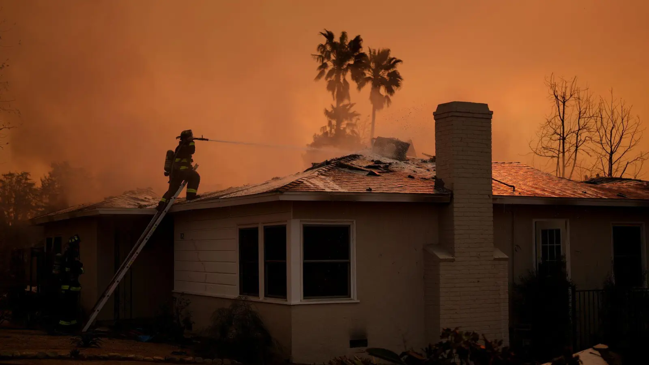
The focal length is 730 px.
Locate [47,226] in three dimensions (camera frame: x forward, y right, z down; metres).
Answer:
(22.67, -8.63, 1.36)

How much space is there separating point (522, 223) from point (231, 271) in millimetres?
5978

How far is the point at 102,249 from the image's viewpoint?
17.9 meters

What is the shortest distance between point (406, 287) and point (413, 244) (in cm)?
81

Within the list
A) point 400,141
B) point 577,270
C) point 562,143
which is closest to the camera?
point 577,270

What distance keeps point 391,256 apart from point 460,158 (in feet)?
7.24

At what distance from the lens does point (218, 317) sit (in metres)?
13.8

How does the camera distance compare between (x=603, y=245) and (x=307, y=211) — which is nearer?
(x=307, y=211)

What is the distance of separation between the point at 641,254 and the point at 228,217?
356 inches

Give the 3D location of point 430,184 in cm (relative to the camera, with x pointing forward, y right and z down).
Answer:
(1374, 200, 3)

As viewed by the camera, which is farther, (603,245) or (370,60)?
(370,60)

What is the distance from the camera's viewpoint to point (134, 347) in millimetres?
13820

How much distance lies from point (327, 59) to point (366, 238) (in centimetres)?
3499

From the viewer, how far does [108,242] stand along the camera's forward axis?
18.0 meters

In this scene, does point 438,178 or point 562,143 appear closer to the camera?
point 438,178

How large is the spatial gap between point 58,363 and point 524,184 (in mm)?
10014

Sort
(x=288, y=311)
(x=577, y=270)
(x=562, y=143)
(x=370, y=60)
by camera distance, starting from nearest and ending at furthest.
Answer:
1. (x=288, y=311)
2. (x=577, y=270)
3. (x=562, y=143)
4. (x=370, y=60)

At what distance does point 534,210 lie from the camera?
589 inches

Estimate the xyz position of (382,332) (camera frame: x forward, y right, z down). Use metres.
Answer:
(13.11, 1.04, 2.70)

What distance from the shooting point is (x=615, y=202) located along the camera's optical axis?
15.2 metres

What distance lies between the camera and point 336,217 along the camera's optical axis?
12945 millimetres

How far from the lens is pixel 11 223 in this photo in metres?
46.1

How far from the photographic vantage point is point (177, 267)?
17.4 m
